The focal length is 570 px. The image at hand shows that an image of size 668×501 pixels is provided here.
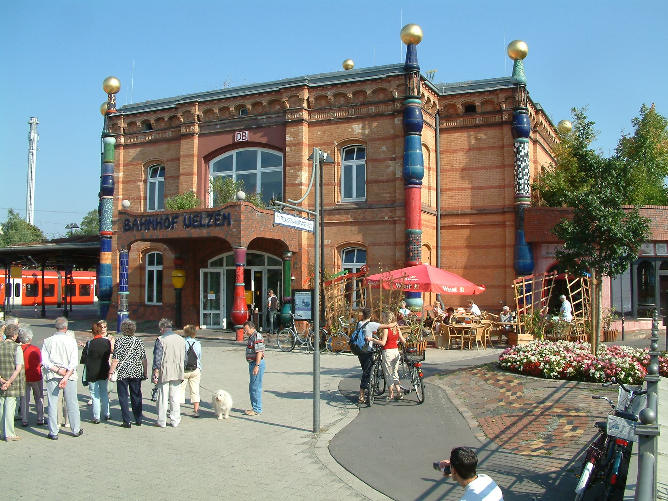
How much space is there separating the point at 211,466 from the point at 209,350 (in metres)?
10.6

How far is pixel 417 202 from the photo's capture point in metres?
19.5

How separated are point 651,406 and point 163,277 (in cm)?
2159

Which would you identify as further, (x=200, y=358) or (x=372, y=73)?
(x=372, y=73)

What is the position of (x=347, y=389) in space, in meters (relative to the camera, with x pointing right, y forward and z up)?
(0.25, 10.68, -2.62)

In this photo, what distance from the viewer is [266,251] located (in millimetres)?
21859

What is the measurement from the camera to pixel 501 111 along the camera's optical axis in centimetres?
2089

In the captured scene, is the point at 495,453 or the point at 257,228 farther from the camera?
the point at 257,228

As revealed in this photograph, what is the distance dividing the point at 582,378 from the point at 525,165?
40.6 feet

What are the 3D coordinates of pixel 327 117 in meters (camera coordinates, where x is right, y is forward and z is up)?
(-0.25, 21.14, 4.95)

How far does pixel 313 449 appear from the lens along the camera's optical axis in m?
7.06

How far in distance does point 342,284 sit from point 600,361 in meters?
8.51

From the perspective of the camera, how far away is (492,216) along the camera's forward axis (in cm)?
2094

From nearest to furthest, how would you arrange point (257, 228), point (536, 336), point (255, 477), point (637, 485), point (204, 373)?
1. point (637, 485)
2. point (255, 477)
3. point (204, 373)
4. point (536, 336)
5. point (257, 228)

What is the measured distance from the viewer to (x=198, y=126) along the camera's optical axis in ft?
76.0

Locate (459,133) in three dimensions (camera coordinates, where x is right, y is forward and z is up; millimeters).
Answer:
(4765, 21578, 4430)

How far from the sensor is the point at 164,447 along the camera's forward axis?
7.14 meters

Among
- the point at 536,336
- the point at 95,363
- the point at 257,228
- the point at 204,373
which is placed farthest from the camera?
the point at 257,228

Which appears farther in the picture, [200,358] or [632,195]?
[632,195]

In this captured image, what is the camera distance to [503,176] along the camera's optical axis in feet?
68.3

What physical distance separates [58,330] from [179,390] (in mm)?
1880

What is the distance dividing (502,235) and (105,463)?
1704cm

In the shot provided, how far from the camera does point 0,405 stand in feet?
24.2
